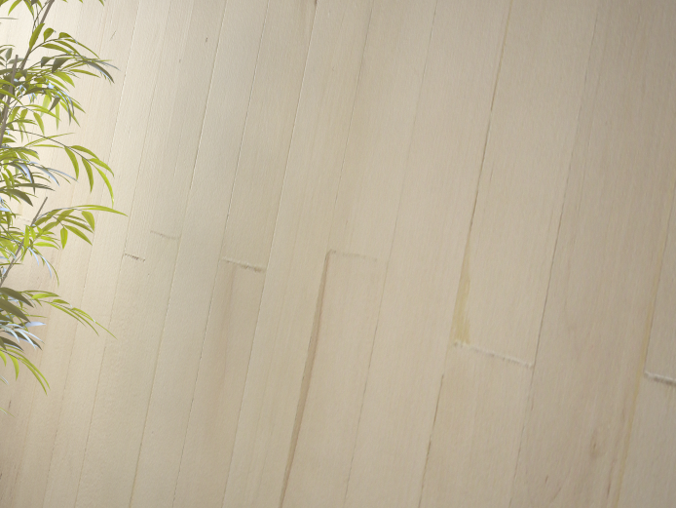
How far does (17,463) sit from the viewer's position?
273cm

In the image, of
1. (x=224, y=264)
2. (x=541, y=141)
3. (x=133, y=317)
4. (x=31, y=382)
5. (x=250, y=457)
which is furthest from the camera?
(x=31, y=382)

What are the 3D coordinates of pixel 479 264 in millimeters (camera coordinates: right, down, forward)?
(258, 19, 1573)

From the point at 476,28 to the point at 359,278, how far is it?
55 cm

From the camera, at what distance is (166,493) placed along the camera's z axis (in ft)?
7.10

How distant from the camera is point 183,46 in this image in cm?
235

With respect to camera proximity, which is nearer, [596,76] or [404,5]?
[596,76]

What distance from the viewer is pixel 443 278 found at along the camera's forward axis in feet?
5.34

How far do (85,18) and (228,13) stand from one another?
0.79m

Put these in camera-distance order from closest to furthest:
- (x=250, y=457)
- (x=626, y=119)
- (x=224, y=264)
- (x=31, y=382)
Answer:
(x=626, y=119) < (x=250, y=457) < (x=224, y=264) < (x=31, y=382)

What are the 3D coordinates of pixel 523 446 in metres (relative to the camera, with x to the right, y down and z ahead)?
(0.31, 0.32, 1.47)

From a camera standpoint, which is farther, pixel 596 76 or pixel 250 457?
pixel 250 457

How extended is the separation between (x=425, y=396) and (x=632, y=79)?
676 millimetres

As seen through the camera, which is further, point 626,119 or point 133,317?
point 133,317

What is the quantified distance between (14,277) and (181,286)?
98 cm

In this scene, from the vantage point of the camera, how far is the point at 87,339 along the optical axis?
2524mm

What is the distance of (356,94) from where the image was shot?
1.85 metres

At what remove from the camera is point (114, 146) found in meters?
2.55

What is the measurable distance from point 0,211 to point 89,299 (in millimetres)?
532

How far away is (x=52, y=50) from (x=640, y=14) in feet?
7.03

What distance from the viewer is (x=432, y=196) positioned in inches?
65.6

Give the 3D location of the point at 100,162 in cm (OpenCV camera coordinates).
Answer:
(-52, -20, 189)

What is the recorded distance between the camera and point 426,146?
5.55ft
